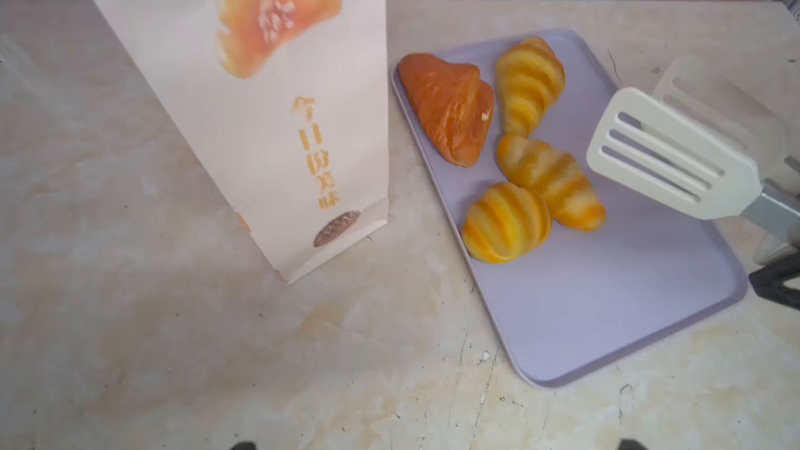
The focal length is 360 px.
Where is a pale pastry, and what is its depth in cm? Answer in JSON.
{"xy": [544, 170], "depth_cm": 36.4}
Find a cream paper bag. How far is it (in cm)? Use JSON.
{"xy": [247, 23], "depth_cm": 14.6}
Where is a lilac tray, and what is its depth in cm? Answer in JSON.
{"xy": [609, 289], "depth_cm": 35.5}
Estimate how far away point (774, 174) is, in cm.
21.5
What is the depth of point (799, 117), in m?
0.488
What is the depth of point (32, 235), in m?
0.318
